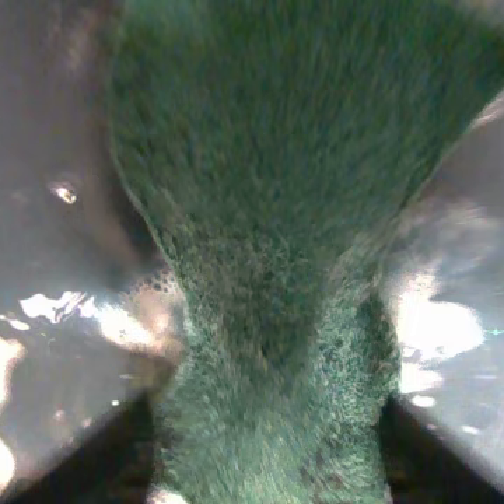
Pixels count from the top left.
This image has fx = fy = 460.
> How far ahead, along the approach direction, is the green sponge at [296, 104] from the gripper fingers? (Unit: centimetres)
about 1.6 centimetres
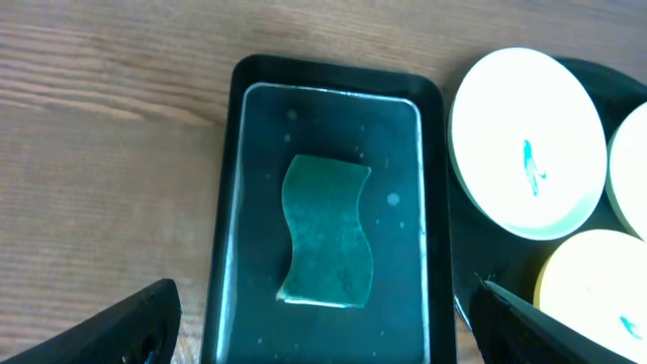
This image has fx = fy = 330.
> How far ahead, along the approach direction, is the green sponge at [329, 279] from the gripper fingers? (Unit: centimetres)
about 12.7 centimetres
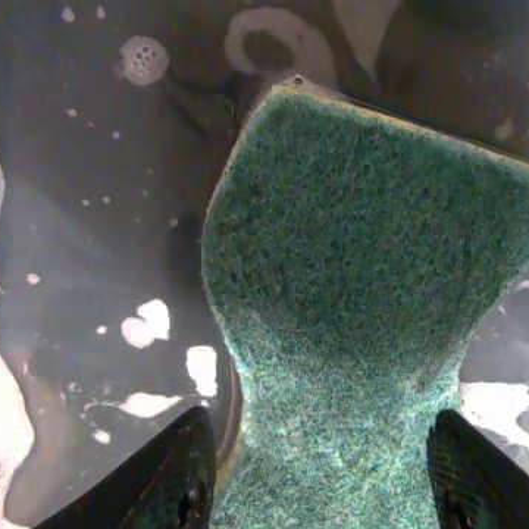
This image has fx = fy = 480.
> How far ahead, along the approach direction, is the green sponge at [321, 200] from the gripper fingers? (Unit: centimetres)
about 1.7 centimetres
